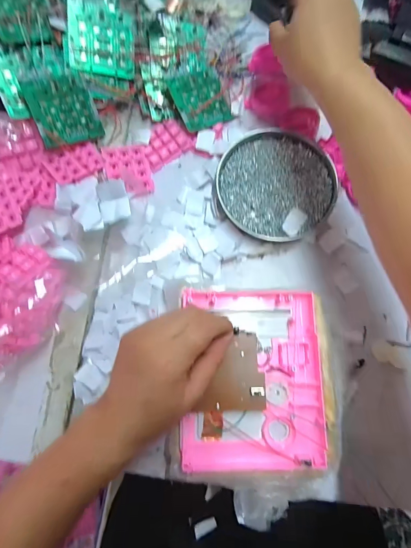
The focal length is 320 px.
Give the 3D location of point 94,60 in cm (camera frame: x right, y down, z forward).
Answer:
(-12.7, -24.5, 37.1)

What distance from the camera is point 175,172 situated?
39.7 cm

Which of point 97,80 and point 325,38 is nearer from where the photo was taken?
point 325,38

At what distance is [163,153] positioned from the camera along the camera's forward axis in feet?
1.290

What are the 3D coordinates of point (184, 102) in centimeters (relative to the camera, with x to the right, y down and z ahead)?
(-2.5, -20.4, 38.4)

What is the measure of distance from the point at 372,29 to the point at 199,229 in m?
0.338

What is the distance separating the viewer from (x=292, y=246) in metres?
0.380

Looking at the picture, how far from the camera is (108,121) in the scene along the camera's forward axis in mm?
399

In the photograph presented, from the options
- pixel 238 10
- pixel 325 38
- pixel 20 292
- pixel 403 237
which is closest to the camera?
pixel 403 237

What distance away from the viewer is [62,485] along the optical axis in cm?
23.5

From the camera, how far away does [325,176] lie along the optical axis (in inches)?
14.89

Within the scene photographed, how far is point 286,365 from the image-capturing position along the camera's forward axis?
0.322 meters

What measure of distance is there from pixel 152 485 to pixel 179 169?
16.08 inches

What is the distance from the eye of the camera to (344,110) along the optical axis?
0.891ft

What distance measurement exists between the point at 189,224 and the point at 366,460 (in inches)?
12.30

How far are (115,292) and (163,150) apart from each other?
18.2 centimetres

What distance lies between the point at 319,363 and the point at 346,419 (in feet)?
0.262

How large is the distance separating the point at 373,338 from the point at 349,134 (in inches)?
8.56

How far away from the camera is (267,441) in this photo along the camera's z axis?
30.6 cm

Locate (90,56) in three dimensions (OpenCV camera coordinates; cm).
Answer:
(-13.2, -24.8, 36.9)

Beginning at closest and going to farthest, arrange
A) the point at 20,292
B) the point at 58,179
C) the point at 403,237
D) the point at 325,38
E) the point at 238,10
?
the point at 403,237, the point at 325,38, the point at 20,292, the point at 58,179, the point at 238,10

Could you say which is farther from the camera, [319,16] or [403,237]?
[319,16]

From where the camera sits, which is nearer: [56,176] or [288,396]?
[288,396]
